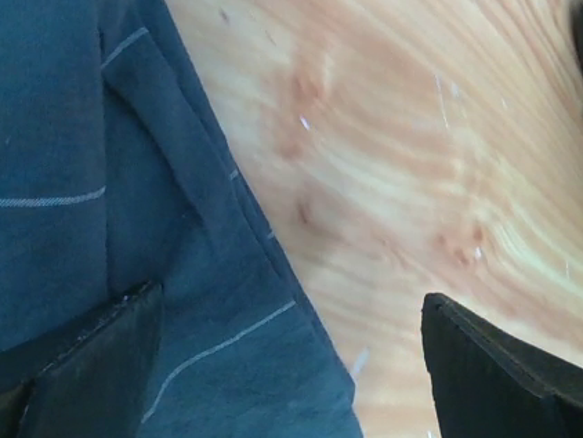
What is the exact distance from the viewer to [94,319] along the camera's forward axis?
0.372 ft

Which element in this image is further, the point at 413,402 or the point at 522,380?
the point at 413,402

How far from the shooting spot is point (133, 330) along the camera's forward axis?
0.126m

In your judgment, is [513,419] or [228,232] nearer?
[513,419]

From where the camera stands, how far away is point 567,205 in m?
0.227

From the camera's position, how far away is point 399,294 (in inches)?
7.63

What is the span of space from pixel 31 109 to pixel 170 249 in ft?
0.160

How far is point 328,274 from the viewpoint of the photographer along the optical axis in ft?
0.583

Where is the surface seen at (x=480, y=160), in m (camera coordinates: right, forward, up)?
(0.069, 0.199, 0.021)

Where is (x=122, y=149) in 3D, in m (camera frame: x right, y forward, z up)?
(-0.043, 0.138, 0.018)

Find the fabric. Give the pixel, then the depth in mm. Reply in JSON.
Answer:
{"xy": [6, 174], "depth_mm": 123}

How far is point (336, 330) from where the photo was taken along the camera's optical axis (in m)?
0.184

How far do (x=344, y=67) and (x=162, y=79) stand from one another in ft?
0.189

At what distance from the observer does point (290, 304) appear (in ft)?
0.543

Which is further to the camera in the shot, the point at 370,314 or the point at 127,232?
the point at 370,314

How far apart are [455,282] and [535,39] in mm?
95

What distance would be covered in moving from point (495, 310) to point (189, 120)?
0.147 metres

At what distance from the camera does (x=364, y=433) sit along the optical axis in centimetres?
19.9
